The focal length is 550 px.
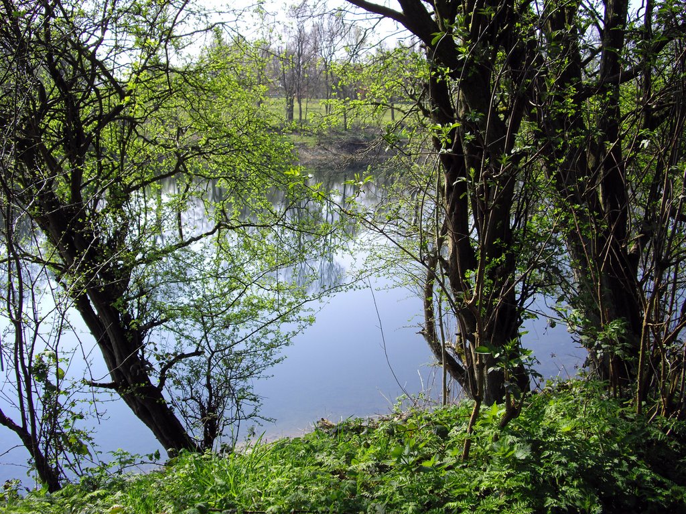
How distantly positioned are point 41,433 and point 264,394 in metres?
4.84

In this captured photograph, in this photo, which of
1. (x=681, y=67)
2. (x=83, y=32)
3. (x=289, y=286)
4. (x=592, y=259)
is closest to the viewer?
(x=681, y=67)

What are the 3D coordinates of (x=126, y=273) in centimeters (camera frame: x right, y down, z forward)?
(-231, 17, 591)

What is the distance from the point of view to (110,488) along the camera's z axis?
3.31 metres

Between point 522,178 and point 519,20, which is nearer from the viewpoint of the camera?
point 519,20

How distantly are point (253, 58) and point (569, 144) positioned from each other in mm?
4567

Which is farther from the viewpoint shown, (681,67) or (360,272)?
(360,272)

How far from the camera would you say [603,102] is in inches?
146

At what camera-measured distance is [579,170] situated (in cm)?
401

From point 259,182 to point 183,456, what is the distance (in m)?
4.15

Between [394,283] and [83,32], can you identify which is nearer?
[83,32]

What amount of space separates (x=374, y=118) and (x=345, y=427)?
349cm

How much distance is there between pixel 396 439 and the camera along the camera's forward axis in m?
3.23

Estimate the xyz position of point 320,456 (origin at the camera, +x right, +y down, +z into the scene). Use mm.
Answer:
(-121, 1081, 2998)

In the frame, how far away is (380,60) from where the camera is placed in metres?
5.76

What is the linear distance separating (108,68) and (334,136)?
3317 mm

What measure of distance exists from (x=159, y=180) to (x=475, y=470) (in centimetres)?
623

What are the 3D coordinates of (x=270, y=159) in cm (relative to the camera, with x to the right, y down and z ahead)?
(-93, -124, 707)

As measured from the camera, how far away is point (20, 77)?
4023mm

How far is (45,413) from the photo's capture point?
12.7ft

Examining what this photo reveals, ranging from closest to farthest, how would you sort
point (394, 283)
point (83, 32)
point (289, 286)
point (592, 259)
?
point (592, 259)
point (83, 32)
point (289, 286)
point (394, 283)

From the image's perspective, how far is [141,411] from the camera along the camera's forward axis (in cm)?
644

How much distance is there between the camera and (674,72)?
306cm
